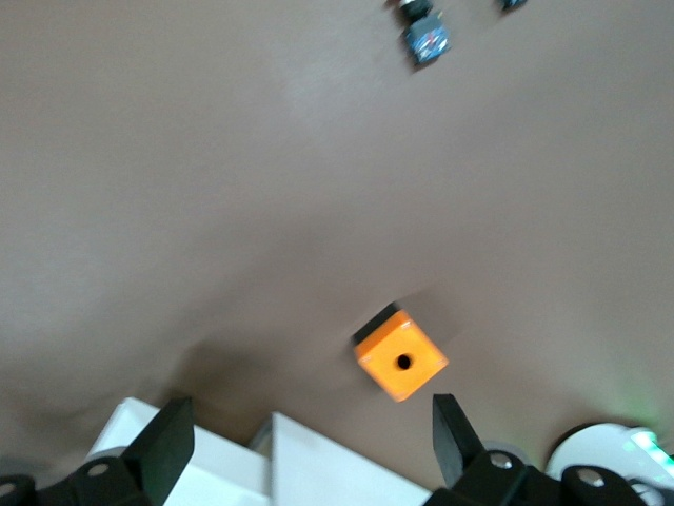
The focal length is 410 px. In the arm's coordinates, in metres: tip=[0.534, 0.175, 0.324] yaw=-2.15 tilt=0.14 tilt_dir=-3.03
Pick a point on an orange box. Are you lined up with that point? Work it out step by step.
Orange box: at (396, 353)
Going straight down, the gripper lands at: (301, 243)
Offset right in the image ≈ 0.102 m
Offset up in the image ≈ -0.120 m
Image right, in the arm's axes = (cos(yaw), sin(yaw)) = (cos(-2.15), sin(-2.15)) = (-0.547, -0.837)
Image up, in the arm's axes = (-sin(yaw), cos(yaw)) = (0.837, -0.547)
Move = offset right × image right + offset up × image up = 0.102 × (-0.547, -0.837) + (-0.120) × (0.837, -0.547) = (-0.156, -0.020) m
New position = tip + move = (0.534, 0.175) + (-0.156, -0.020) = (0.378, 0.155) m
Length of the move = √((-0.156)² + (-0.020)²) = 0.157 m
Lined up (within 0.02 m)? 0.157 ≥ 0.02, so no
